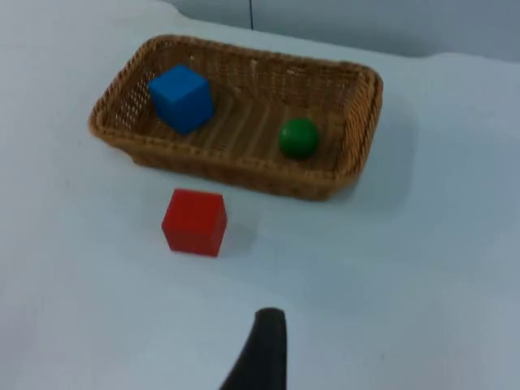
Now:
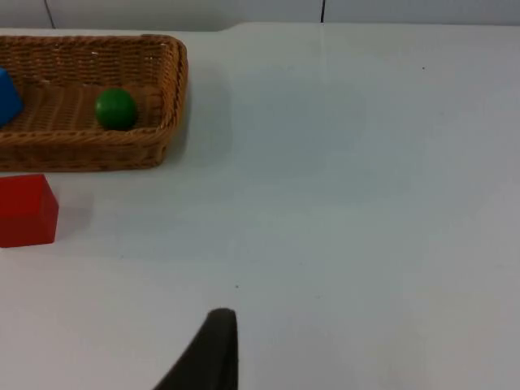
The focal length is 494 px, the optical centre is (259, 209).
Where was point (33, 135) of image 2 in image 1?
[221, 156]
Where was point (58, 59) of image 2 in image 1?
[253, 71]
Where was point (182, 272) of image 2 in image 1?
[330, 326]
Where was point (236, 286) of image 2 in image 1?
[383, 359]
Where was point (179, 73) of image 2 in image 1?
[370, 113]
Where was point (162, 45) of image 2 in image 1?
[359, 75]
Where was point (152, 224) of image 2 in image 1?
[309, 265]
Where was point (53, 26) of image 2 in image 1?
[251, 25]
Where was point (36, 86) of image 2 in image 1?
[228, 93]
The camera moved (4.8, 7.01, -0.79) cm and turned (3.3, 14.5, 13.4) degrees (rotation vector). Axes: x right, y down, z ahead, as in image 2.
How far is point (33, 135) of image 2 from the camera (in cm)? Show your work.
Same point in image 1: (221, 156)
Lens distortion: small
With the camera's turn undone = (221, 156) rotated by (-3.3, -14.5, -13.4) degrees = (83, 208)
Shift in y = 208 - 135 = 73 px
Pixels from centre = 208 - 209 = -1 px
Depth = (focal length * move down - pixels from centre * move ahead) / shift = (494 * 7.01 - (-1) * (-0.79)) / 73 = (3462.94 - 0.79) / 73 = 3462.15 / 73 = 47.4 cm
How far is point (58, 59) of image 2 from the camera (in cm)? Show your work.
Same point in image 1: (253, 71)
Lens distortion: small
With the camera's turn undone = (253, 71) rotated by (-3.3, -14.5, -13.4) degrees = (97, 116)
Shift in y = 116 - 59 = 57 px
Pixels from centre = 116 - 209 = -93 px
Depth = (focal length * move down - pixels from centre * move ahead) / shift = (494 * 7.01 - (-93) * (-0.79)) / 57 = (3462.94 - 73.47) / 57 = 3389.47 / 57 = 59.5 cm
